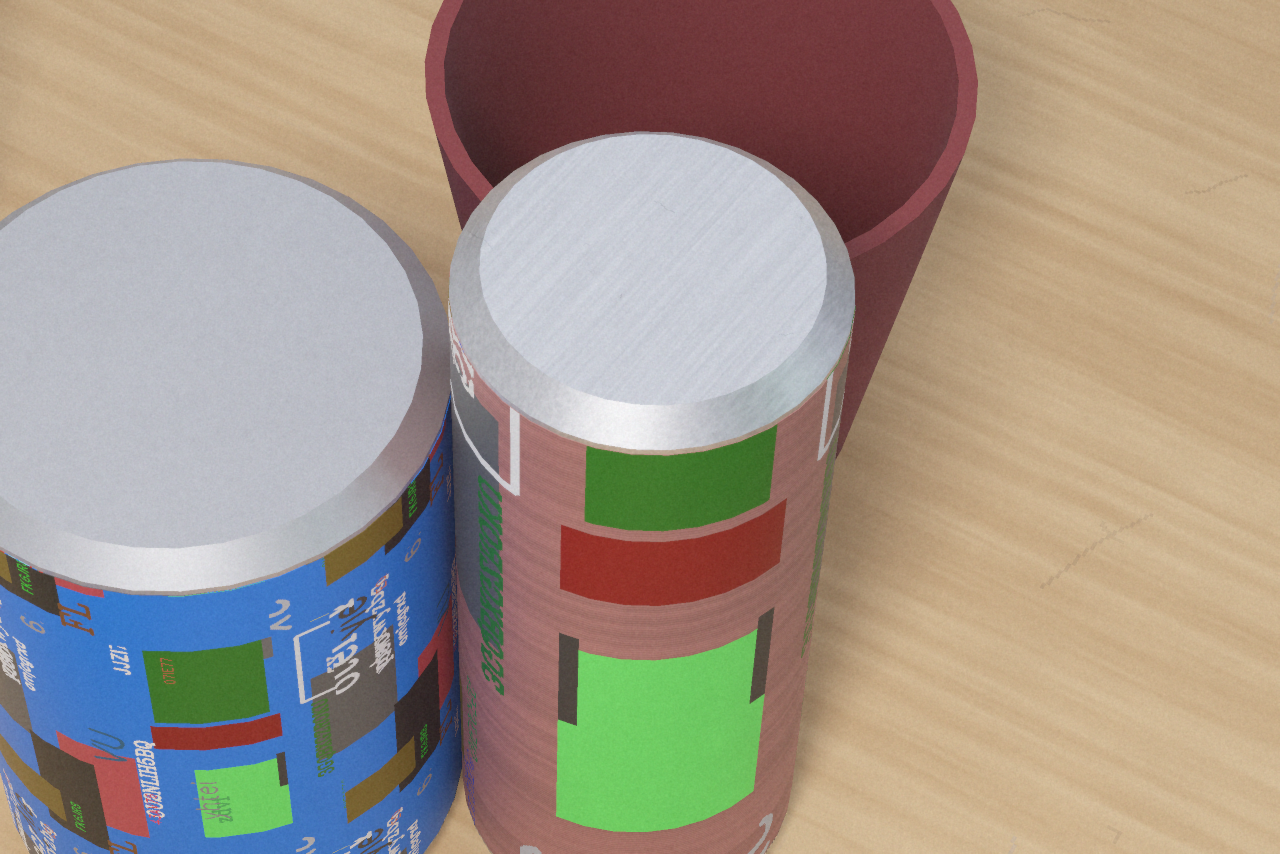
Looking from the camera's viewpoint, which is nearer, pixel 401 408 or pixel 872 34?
pixel 401 408

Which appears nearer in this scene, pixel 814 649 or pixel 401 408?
pixel 401 408

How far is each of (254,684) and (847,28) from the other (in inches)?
6.43

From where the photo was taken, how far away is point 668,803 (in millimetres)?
483

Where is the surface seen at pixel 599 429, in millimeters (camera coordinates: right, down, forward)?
(-5, 0, 410)

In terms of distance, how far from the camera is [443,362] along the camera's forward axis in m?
0.446

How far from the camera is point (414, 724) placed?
0.483m

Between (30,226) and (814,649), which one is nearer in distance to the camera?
(30,226)

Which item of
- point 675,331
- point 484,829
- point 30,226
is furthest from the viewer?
point 484,829

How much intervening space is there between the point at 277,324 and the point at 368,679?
0.053 meters

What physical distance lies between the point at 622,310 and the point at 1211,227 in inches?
8.50

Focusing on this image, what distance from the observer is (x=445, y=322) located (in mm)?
451

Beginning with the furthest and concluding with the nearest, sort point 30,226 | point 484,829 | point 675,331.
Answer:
1. point 484,829
2. point 30,226
3. point 675,331

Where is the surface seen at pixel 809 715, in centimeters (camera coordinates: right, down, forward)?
(2.8, 4.8, 53.9)

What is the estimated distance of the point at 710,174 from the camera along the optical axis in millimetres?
432

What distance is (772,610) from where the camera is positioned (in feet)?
1.486

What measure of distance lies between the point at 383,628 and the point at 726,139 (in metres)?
0.147

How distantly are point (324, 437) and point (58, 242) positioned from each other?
5.0 cm

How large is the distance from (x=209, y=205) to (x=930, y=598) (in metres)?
0.158

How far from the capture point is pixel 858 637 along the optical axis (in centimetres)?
54.8

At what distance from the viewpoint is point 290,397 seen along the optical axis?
438mm

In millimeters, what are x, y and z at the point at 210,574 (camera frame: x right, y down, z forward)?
(-56, 19, 424)

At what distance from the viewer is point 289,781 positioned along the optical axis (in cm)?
46.9
